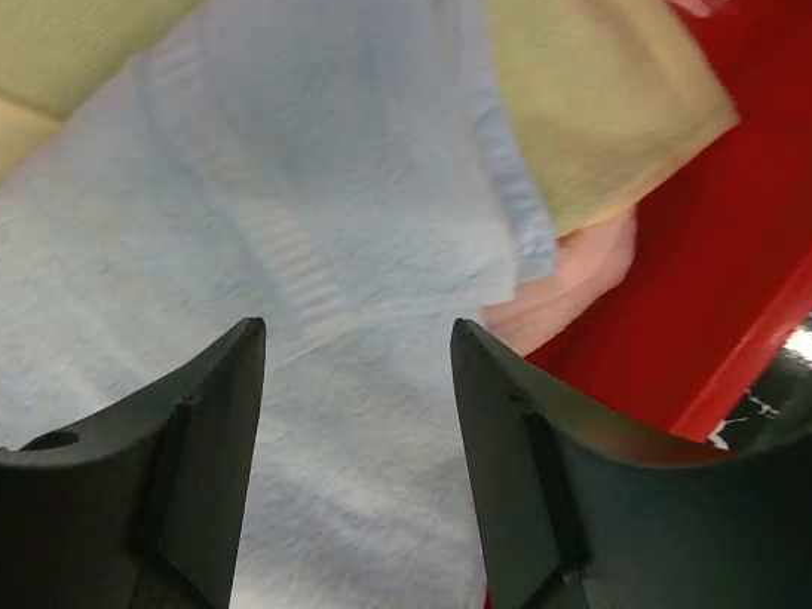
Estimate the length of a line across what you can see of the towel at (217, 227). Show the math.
Physical size ≈ 17.0 cm
Endpoints: (3, 183), (512, 288)
Size in the image = √((512 − 3)² + (288 − 183)²) = 520 px
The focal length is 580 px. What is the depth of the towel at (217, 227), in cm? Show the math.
Distance = focal length × physical size ÷ size in the image = 580 × 17.0 ÷ 520 = 19.0 cm
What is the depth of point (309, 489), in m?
0.23
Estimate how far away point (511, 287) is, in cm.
19.9
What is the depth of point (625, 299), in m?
0.23
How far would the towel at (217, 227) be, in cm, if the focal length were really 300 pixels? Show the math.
Distance = focal length × physical size ÷ size in the image = 300 × 17.0 ÷ 520 = 9.8 cm
